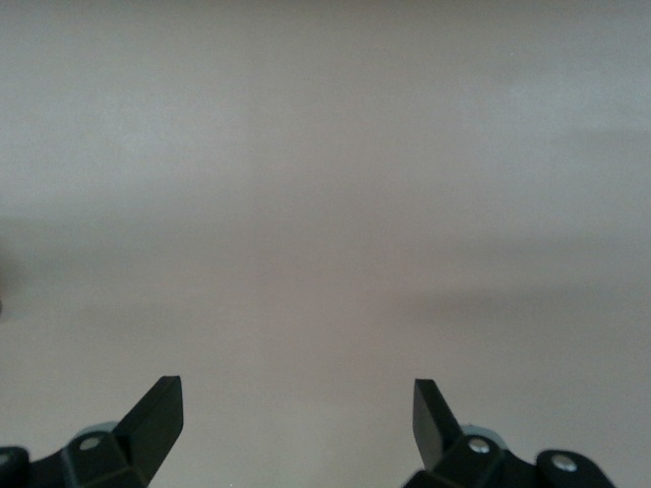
Tell me the distance from the viewpoint to point (255, 225). Measure in mm. Digits only. -> 563
From where this photo was taken, how far away is point (618, 374)? Measure in mm. Digits only. -> 594
Guess how far point (540, 288) is from the lens. Measure in mm. Digits only. -> 571
Looking at this photo, what's the depth of point (305, 426)? Measure in mm. Digits only. -> 623
